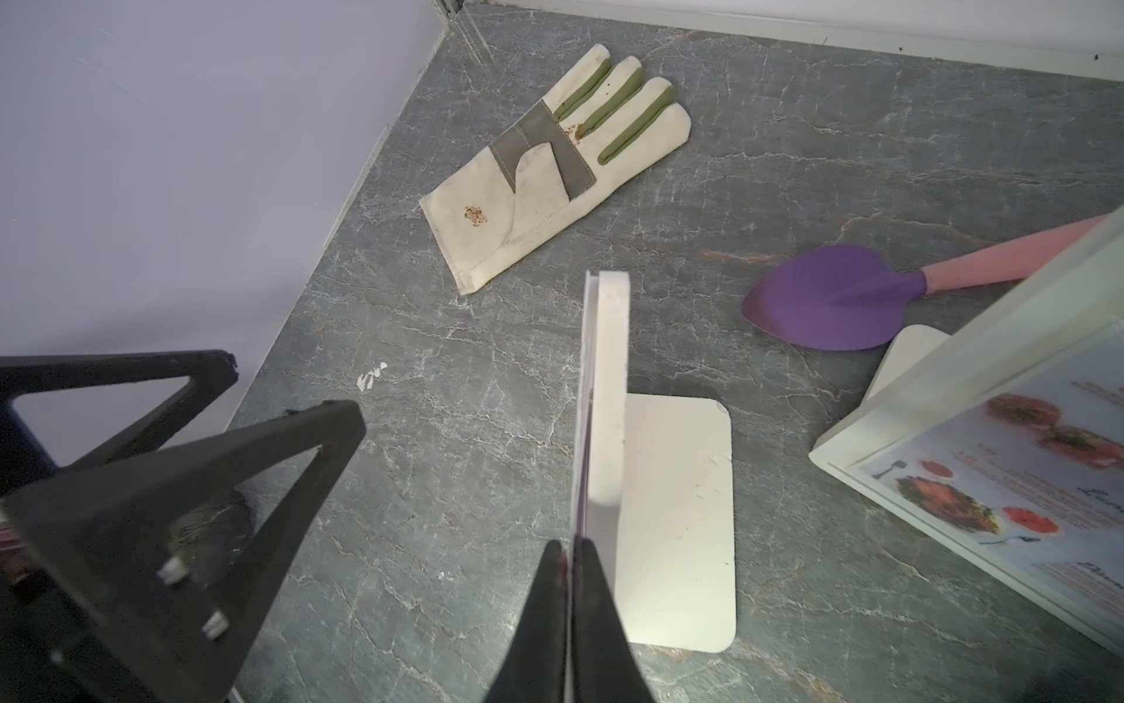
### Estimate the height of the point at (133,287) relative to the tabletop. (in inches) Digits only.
4.3

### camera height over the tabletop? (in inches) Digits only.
12.0

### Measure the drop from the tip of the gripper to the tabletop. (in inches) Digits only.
8.1

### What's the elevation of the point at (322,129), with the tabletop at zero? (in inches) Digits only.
1.7

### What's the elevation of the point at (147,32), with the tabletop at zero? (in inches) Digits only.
7.1

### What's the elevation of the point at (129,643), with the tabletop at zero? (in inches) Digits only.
9.6

